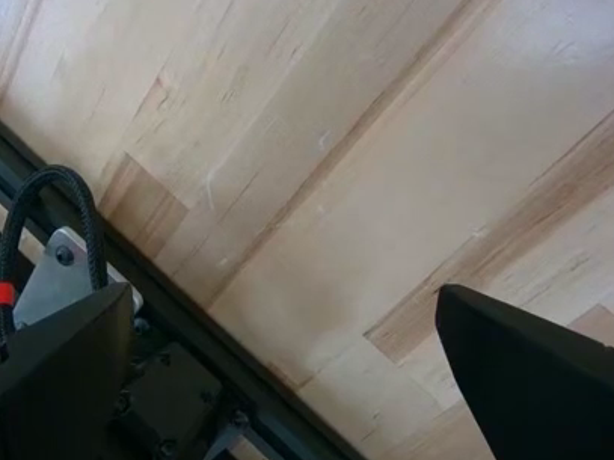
the black frame rail @ x=290, y=433 distance along gripper axis (cm)	6.5
sideways and up-down end effector shift to the black frame rail @ x=290, y=433 (cm; positive means right and up)	(+1.0, -9.9)
